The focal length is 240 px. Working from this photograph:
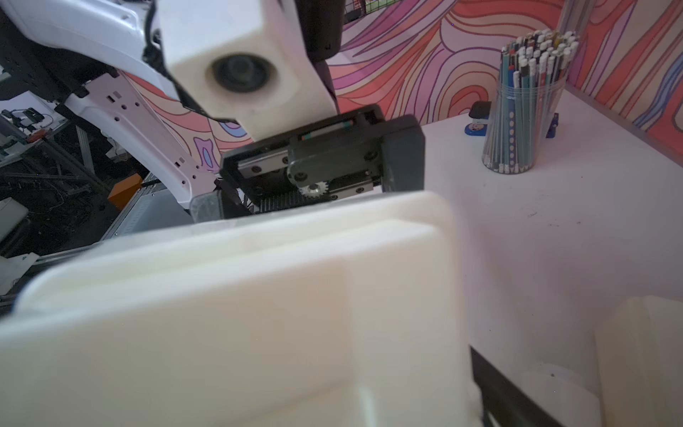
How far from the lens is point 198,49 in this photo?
5.9 centimetres

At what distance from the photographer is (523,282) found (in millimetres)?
333

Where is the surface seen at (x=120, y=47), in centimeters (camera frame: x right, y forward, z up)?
(-19.0, 21.5, 13.9)

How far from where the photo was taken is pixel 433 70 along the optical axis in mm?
571

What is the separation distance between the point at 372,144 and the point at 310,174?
3.5 cm

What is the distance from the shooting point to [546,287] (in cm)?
32.1

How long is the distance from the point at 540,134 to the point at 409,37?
325 mm

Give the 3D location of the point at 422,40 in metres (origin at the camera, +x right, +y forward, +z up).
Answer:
(0.200, 0.530, 0.357)

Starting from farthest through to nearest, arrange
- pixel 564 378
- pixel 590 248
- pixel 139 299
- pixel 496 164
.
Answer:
pixel 496 164 → pixel 590 248 → pixel 564 378 → pixel 139 299

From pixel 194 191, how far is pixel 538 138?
1.849ft

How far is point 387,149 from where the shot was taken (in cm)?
11.5

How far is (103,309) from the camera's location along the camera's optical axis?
39 millimetres

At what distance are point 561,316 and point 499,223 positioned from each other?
0.14m

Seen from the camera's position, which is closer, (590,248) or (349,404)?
(349,404)

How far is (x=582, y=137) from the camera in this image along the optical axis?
0.47 meters

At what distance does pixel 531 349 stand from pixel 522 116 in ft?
0.99

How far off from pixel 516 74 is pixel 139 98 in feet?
1.71

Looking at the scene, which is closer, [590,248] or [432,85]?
[590,248]

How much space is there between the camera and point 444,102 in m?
0.62

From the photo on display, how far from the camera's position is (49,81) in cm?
26.2

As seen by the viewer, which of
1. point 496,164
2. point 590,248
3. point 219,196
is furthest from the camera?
point 496,164

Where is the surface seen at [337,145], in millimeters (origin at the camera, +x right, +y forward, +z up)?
(3, 121, 32)

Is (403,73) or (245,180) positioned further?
(403,73)
